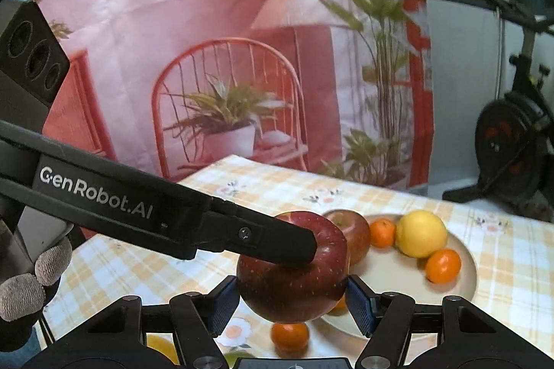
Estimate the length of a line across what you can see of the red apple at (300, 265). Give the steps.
Physical span ≈ 5.7 cm
Edges: (257, 314), (336, 226)
Apparent span = √((336 - 257)² + (314 - 226)²) = 118 px
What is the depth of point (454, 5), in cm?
93.3
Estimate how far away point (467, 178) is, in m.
1.413
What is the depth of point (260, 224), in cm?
11.2
